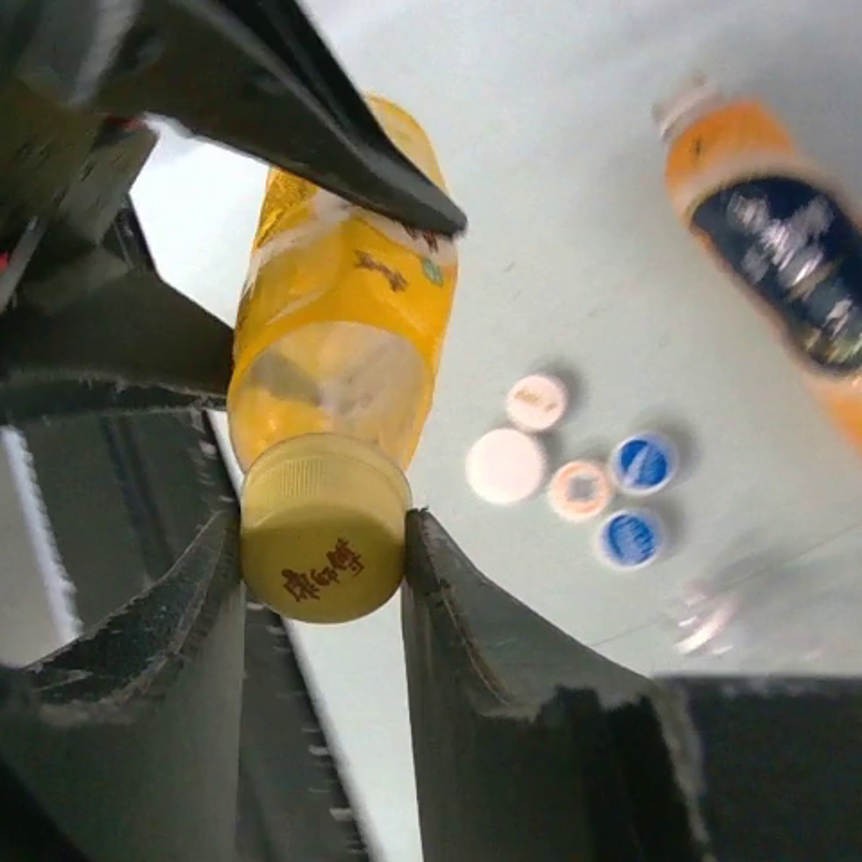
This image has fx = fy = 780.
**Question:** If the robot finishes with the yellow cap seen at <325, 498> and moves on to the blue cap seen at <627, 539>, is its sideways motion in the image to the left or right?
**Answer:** Right

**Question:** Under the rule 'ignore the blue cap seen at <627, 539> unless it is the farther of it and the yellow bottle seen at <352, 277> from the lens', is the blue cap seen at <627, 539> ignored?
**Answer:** No

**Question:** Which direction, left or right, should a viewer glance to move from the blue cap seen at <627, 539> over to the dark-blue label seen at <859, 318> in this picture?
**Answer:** Right

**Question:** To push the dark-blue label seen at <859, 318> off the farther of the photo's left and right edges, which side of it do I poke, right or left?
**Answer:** Right

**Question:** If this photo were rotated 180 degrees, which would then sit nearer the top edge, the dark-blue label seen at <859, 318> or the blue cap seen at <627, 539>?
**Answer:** The blue cap

